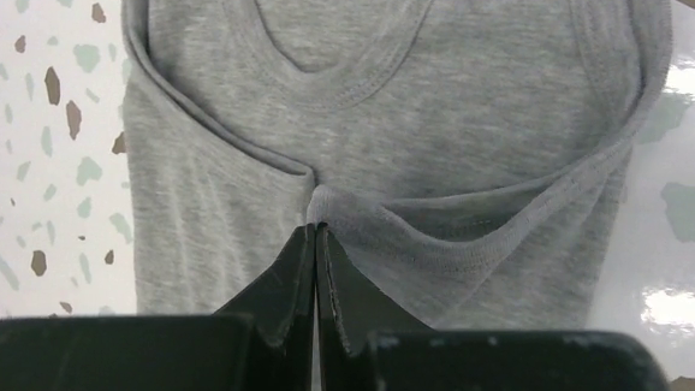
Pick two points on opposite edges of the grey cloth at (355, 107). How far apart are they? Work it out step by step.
True size ≈ 20.6 cm
Opposite edges: (124, 107), (649, 107)
Size in the image = 649 − 124 = 525 px
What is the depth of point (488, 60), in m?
0.156
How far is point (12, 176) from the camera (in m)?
0.289
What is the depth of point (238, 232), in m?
0.206
